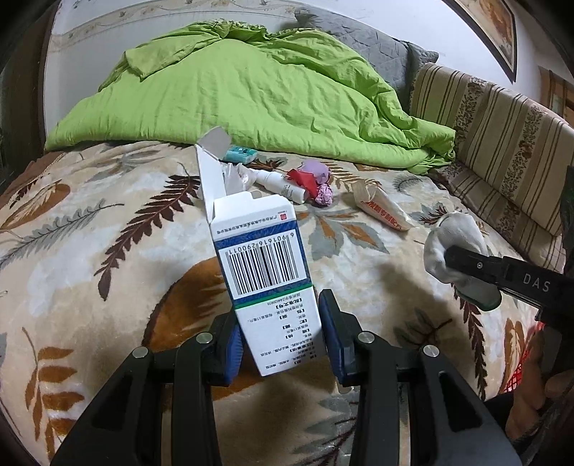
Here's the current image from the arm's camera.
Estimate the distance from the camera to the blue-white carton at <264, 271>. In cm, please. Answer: 8.1cm
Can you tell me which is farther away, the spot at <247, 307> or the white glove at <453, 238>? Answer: The white glove at <453, 238>
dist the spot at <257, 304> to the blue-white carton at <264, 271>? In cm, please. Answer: 1.4cm
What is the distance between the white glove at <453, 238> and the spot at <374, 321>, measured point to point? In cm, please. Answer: 9.8cm
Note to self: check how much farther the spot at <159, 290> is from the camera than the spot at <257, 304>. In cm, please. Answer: 6.4cm
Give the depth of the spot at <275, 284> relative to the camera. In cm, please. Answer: 8.2cm
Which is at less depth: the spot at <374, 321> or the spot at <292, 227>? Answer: The spot at <292, 227>
